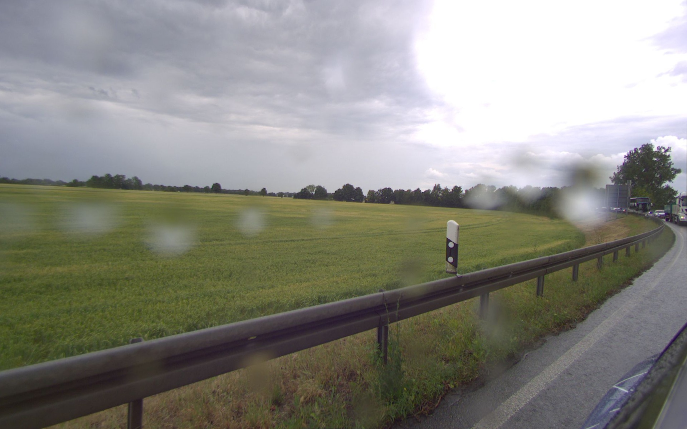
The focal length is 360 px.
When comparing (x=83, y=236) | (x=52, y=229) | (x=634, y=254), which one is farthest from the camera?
(x=52, y=229)

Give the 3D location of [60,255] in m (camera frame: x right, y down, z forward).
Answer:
(-11.07, 1.74, 14.12)

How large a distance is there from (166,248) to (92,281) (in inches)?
272

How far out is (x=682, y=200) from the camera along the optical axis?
3783 centimetres

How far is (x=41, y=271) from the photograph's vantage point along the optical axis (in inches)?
443

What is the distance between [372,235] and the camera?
2853 cm

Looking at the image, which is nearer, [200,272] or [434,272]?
[200,272]

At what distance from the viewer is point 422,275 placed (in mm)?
13251

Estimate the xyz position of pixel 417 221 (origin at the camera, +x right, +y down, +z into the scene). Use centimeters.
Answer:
(1152, 163, 5234)

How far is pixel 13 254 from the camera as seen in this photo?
13.9 metres

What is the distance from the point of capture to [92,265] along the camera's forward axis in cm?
1259

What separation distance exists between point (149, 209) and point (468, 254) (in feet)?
147

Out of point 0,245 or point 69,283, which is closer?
point 69,283

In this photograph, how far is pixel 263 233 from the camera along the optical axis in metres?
26.1

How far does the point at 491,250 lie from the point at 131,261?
19172 millimetres

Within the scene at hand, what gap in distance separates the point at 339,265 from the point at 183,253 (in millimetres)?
7307

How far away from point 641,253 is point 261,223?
29.8 m

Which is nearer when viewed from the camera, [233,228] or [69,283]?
[69,283]

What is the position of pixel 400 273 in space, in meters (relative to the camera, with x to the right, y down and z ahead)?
(2.27, 2.23, 13.06)

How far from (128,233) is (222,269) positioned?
45.2 feet

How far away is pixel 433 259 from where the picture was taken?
55.6 ft

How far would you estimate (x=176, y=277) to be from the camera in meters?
11.4

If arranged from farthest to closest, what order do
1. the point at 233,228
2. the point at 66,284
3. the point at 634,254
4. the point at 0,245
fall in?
the point at 233,228, the point at 0,245, the point at 634,254, the point at 66,284
